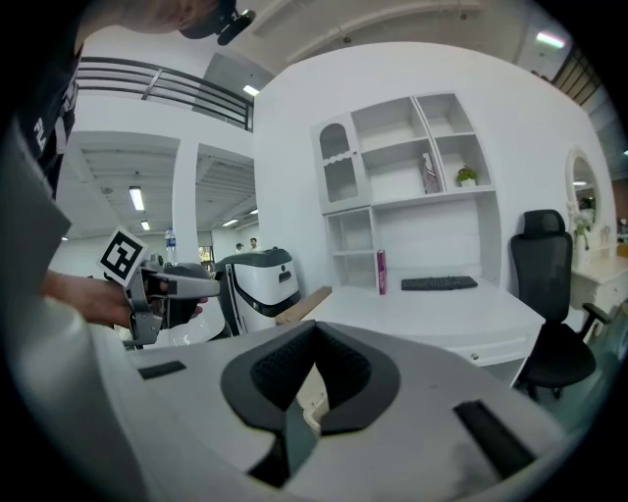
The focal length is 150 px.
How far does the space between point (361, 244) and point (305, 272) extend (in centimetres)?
65.9

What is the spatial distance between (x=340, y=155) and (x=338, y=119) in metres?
0.29

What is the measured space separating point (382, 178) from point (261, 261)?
3.618 ft

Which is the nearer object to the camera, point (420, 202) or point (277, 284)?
point (420, 202)

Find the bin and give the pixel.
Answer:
(309,393)

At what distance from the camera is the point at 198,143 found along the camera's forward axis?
1256mm

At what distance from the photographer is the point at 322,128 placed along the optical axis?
34.33 inches

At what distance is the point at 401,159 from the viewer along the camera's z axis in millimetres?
843

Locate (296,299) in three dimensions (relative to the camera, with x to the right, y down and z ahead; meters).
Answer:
(-0.160, 0.515, 1.347)

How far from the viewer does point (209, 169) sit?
2214 millimetres

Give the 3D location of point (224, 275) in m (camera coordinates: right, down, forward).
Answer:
(-0.782, 0.259, 1.162)

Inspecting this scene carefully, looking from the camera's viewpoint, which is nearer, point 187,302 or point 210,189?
point 187,302

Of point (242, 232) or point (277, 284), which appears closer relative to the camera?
point (277, 284)

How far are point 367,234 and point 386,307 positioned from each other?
24.00 inches

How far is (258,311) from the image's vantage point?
1.04 meters

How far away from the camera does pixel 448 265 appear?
0.80m

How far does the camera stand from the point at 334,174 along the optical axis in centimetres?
87.4

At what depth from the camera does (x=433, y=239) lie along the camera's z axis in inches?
33.52
